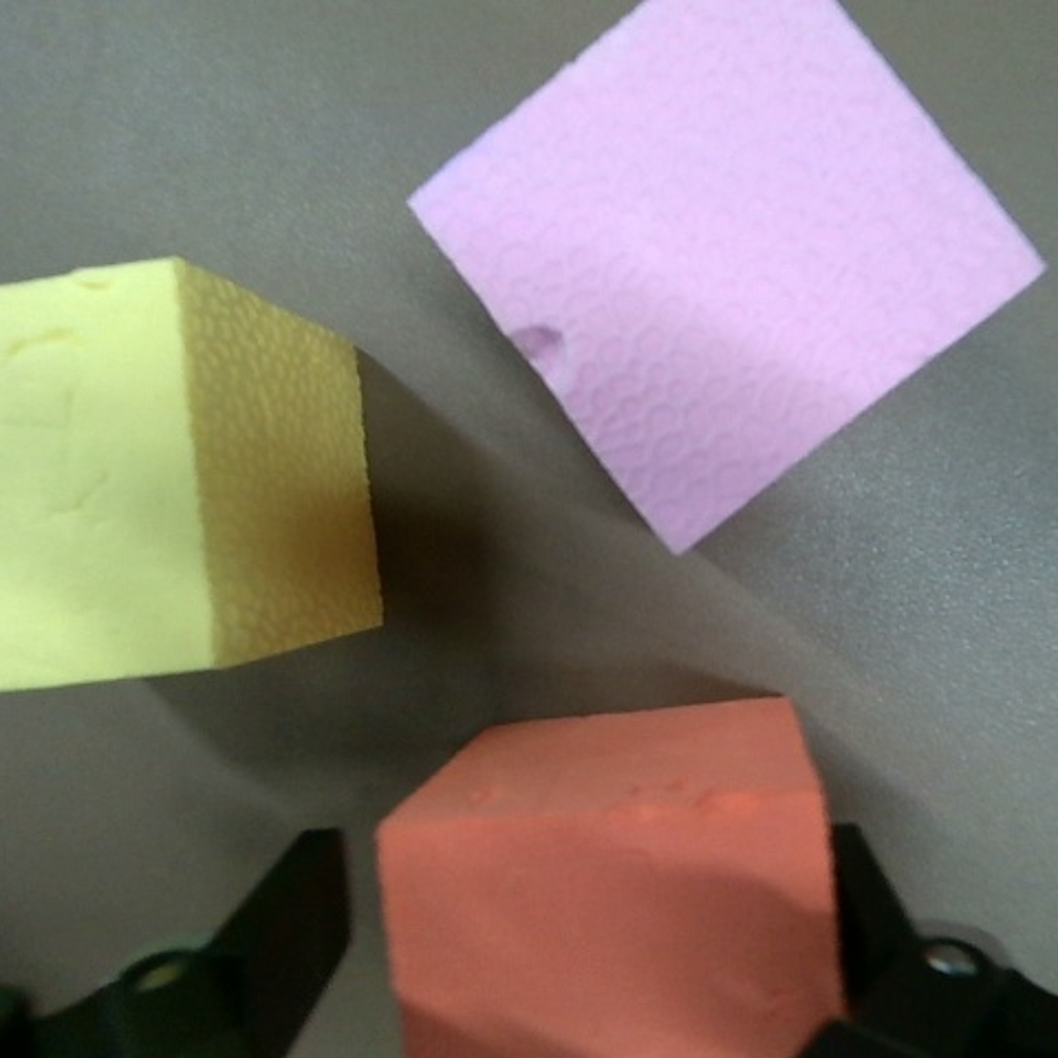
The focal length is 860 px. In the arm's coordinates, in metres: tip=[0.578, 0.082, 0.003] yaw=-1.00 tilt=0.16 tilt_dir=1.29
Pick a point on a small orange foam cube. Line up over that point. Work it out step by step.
Small orange foam cube: at (607, 880)
Where the gripper would land: (583, 843)
Offset right in the image ≈ 0.012 m
Offset up in the image ≈ 0.013 m (measured in the arm's xy plane; from this camera angle, the point appears below the landing spot)
Image right, in the arm's axes = (cos(yaw), sin(yaw)) = (cos(-1.00), sin(-1.00)) = (0.540, -0.841)
Image up, in the arm's axes = (-sin(yaw), cos(yaw)) = (0.841, 0.540)
Move = offset right × image right + offset up × image up = 0.012 × (0.540, -0.841) + 0.013 × (0.841, 0.540) = (0.017, -0.003) m
New position = tip + move = (0.578, 0.082) + (0.017, -0.003) = (0.595, 0.079) m
Length of the move = √(0.017² + (-0.003)²) = 0.017 m
Lined up before moving (within 0.02 m)? 0.017 < 0.02, so yes
